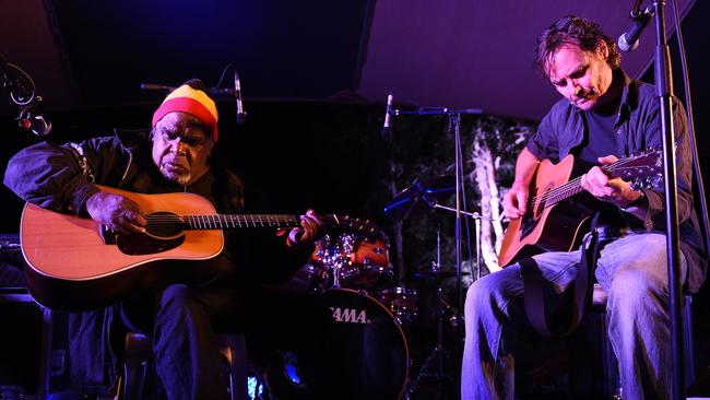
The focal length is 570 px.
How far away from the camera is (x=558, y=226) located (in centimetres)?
293

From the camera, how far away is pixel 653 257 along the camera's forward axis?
235cm

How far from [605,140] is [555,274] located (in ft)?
2.35

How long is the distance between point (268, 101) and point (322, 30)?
5.16 ft

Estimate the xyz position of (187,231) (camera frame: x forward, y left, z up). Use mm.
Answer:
(3021, 891, -165)

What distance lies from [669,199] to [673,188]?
44 millimetres

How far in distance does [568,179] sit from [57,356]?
3.31 m

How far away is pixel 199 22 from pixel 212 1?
319mm

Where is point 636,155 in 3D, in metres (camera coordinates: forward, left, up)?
(2.43, -1.20, 0.19)

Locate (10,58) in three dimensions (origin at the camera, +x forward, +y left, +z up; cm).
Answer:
(521, 316, 130)

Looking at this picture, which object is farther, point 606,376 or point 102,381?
point 606,376

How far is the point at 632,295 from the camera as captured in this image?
2.30 meters

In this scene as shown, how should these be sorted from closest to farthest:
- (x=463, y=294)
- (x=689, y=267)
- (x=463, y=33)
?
(x=689, y=267), (x=463, y=33), (x=463, y=294)

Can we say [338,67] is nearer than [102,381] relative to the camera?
No

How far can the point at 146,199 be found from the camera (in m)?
3.08

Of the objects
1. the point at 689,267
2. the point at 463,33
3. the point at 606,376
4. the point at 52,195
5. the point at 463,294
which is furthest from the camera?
the point at 463,294

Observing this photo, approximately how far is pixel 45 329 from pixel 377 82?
4237 millimetres

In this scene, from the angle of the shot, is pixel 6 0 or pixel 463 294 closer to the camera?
pixel 6 0

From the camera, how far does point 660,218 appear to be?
2.45 metres

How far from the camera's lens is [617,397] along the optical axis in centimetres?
382

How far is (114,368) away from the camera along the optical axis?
285cm

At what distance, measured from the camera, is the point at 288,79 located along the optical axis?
6.37m

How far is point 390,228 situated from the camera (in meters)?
8.08
